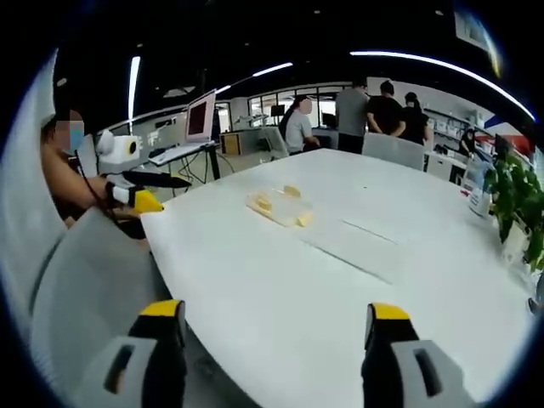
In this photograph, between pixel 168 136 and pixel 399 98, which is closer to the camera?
pixel 399 98

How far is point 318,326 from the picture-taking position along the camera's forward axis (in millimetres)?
181

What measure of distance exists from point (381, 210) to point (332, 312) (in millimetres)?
318

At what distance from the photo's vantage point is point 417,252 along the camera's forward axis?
0.258m

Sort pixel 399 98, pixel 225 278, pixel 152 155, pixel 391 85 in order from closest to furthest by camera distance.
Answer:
pixel 225 278 < pixel 152 155 < pixel 391 85 < pixel 399 98

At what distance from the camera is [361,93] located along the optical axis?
162.3 cm

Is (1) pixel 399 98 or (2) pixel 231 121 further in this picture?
(2) pixel 231 121

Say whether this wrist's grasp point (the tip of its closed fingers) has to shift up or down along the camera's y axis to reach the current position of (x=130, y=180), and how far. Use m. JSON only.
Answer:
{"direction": "up", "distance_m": 0.124}

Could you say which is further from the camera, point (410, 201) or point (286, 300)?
point (410, 201)

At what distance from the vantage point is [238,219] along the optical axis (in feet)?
1.336

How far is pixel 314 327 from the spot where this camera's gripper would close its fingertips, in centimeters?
10.1

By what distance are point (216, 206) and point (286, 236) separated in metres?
0.239

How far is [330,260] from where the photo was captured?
0.278 meters

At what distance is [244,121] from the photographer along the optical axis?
477.7 cm

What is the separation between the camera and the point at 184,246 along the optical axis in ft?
1.087

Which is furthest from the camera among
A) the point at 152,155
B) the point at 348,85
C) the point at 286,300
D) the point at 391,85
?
the point at 348,85

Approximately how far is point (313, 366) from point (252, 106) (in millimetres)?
6501

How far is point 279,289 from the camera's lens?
0.777 feet

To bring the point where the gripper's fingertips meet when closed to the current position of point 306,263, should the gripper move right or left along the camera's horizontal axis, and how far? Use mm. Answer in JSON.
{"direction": "right", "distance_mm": 42}

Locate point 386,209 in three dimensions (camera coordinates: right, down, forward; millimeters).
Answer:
(296, -21, 402)

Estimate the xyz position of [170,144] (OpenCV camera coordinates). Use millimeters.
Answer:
(-3325, -2375, 4720)

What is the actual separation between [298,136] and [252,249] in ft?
5.716

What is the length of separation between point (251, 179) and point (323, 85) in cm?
517.9

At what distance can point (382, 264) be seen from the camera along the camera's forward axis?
0.253 metres

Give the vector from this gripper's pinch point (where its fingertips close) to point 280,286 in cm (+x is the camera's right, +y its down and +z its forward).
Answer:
(-0.1, 4.3, 11.3)

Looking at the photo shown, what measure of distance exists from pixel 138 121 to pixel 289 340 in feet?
21.496

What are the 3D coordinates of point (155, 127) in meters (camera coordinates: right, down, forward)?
(-3.822, -2.900, 4.299)
